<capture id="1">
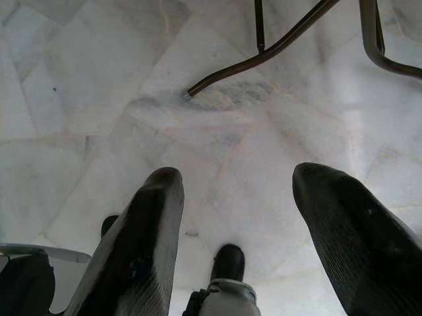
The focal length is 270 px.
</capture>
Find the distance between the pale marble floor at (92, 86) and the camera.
about 777 millimetres
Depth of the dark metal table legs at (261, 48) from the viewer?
about 585 millimetres
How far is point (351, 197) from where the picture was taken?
about 68 millimetres
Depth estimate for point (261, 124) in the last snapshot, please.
about 694 millimetres
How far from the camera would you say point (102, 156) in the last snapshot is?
about 725 millimetres
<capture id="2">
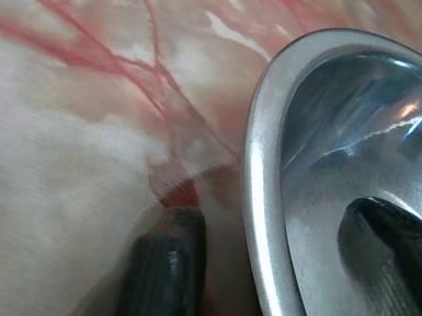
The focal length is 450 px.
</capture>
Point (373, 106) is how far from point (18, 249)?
about 126 millimetres
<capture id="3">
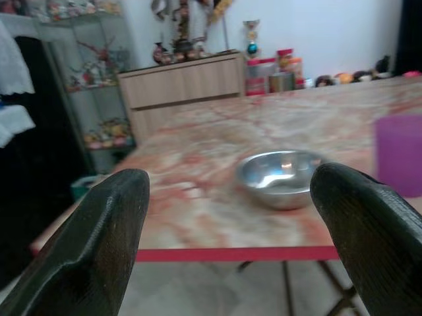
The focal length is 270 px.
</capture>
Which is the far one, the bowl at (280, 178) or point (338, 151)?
point (338, 151)
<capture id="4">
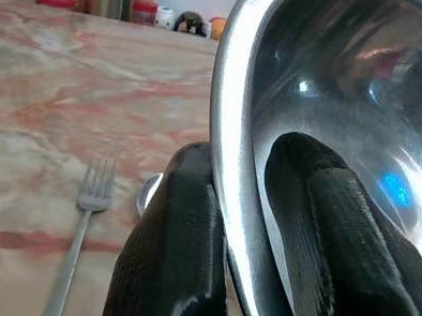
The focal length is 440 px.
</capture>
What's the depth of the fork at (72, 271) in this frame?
about 262 millimetres
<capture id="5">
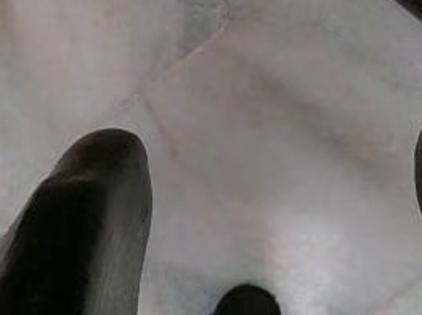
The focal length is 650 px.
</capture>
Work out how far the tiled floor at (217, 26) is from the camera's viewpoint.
about 684 millimetres
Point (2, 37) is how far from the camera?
about 696 millimetres
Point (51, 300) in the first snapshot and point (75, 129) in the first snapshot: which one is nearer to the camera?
point (51, 300) in the first snapshot
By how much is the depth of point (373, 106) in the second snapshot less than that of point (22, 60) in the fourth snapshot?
406 millimetres
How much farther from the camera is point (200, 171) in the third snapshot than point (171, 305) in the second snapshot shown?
407 millimetres
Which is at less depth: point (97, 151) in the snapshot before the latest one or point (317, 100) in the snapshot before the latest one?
point (317, 100) in the snapshot before the latest one
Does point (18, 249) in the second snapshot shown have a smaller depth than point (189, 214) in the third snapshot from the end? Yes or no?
yes
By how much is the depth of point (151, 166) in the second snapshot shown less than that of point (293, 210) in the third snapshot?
187 millimetres
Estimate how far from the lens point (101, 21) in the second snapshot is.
about 160 millimetres
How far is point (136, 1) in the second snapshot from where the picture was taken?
about 176 millimetres
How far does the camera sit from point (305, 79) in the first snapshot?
about 706 millimetres
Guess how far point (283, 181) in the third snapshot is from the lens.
about 368 millimetres
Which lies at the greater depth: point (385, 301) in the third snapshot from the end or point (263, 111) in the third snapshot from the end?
point (263, 111) in the third snapshot from the end
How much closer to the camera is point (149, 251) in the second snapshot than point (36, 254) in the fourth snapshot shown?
191 millimetres
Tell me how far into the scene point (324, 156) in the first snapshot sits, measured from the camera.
about 664 millimetres
